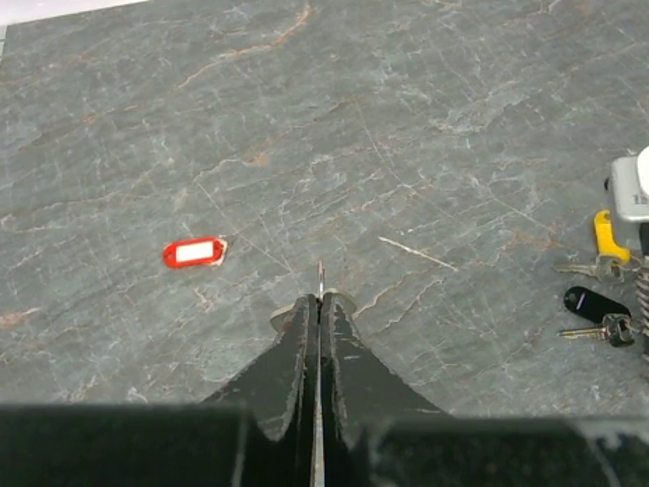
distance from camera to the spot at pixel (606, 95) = 0.510 metres.
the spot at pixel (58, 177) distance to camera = 0.500 metres.
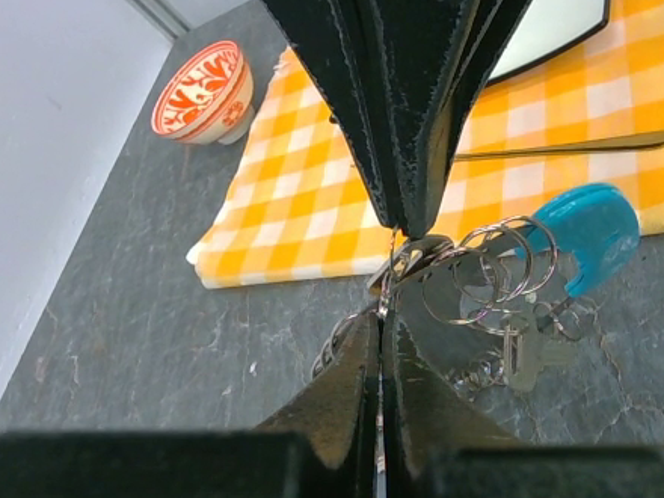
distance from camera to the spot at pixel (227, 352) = 0.445 metres.
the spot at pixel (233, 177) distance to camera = 0.566 metres.
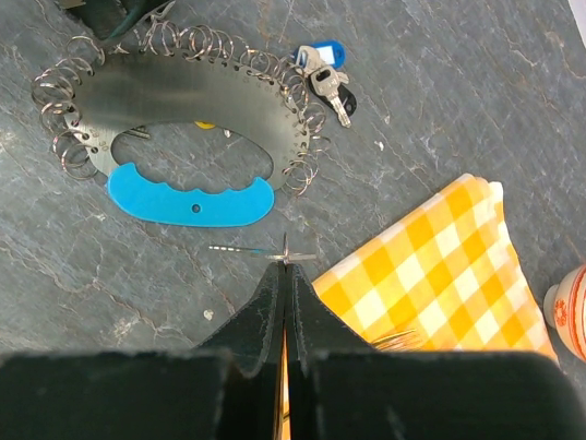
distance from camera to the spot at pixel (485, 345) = 0.413 metres.
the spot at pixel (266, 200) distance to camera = 0.321 metres.
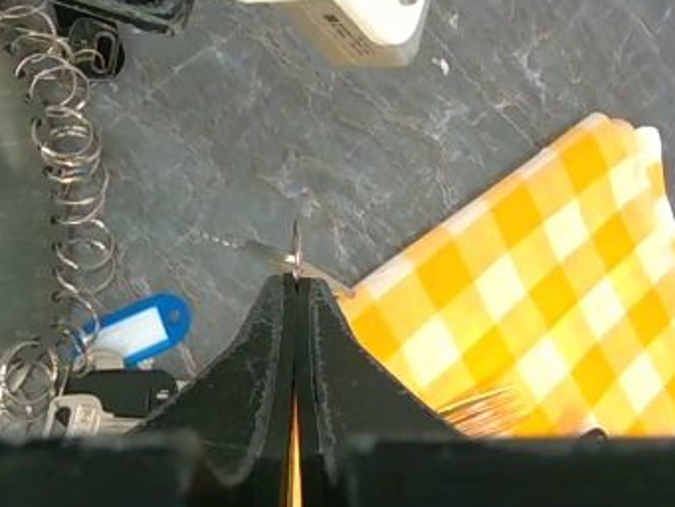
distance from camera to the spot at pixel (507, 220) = 0.388 metres.
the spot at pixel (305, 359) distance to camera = 0.103 metres.
